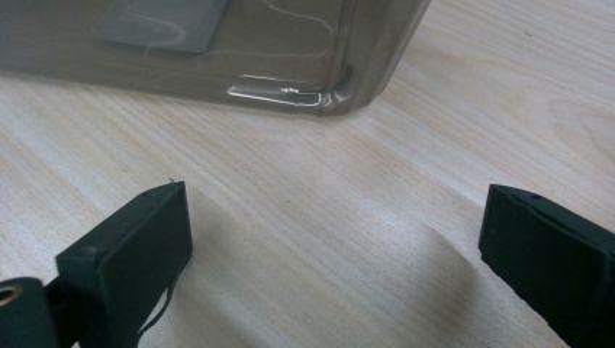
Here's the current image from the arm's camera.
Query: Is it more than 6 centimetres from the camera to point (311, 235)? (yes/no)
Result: yes
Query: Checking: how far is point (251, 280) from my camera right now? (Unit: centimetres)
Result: Depth: 9.8 centimetres.
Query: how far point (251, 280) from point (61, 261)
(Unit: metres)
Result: Straight line: 0.054 metres.
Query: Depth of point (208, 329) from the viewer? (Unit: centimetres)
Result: It's 9.1 centimetres away.
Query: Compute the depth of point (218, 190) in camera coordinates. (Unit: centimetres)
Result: Approximately 11.2 centimetres.
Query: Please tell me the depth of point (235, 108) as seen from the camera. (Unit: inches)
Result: About 5.1 inches.
